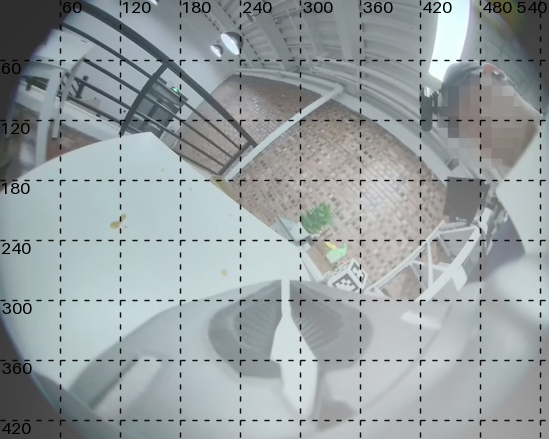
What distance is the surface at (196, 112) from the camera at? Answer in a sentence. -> The z-distance from the camera to the surface at (196, 112) is 40.1 in.
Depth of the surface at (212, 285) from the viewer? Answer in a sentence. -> The surface at (212, 285) sits 7.3 in from the camera.
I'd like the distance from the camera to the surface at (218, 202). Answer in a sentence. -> The surface at (218, 202) sits 14.5 in from the camera.
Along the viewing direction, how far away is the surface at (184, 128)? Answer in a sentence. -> From the look of it, the surface at (184, 128) is 140.1 in from the camera.
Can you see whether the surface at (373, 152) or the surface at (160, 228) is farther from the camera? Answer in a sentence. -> Looking at the surface at (373, 152) and the surface at (160, 228), the one further back is the surface at (373, 152).
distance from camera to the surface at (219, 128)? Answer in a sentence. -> The distance from the camera to the surface at (219, 128) is 95.8 in.
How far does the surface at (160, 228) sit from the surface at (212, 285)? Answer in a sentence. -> Taking depth into account, the surface at (212, 285) and the surface at (160, 228) are 5.0 in apart.
